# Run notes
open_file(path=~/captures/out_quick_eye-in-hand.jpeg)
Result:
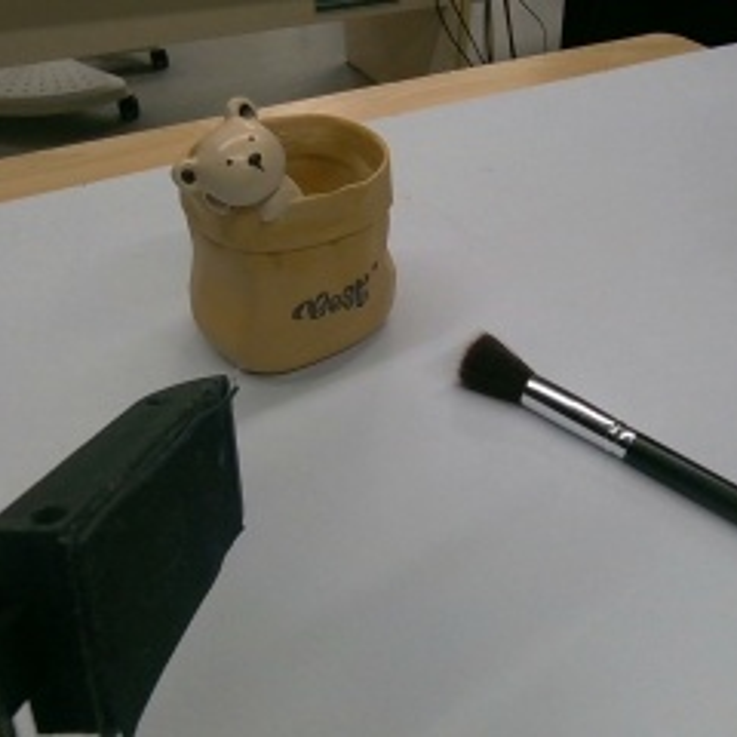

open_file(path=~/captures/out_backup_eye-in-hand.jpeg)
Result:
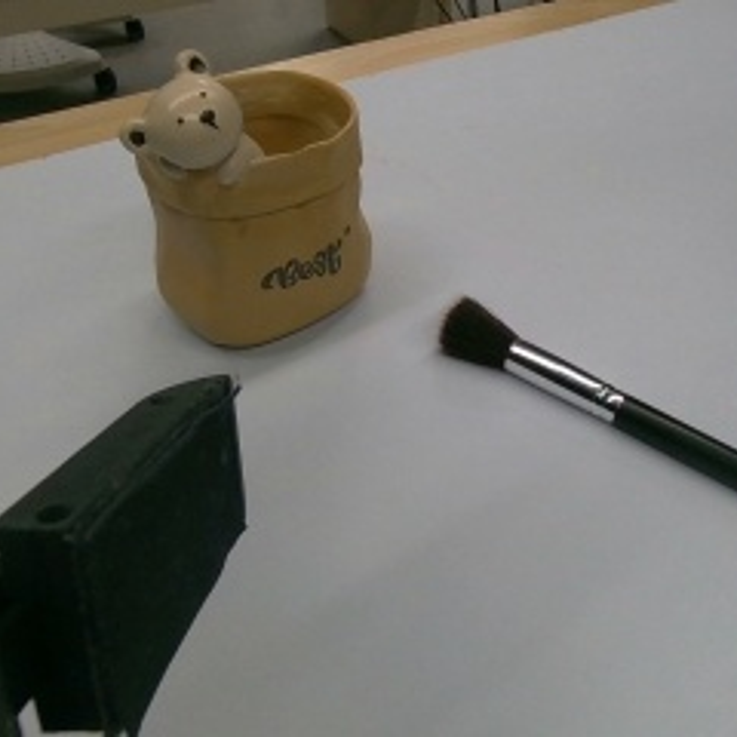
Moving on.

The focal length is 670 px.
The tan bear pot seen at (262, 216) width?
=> 0.073m
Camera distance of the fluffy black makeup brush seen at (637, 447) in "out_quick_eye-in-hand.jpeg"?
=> 0.246m
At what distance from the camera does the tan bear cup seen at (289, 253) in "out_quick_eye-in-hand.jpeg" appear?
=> 0.233m
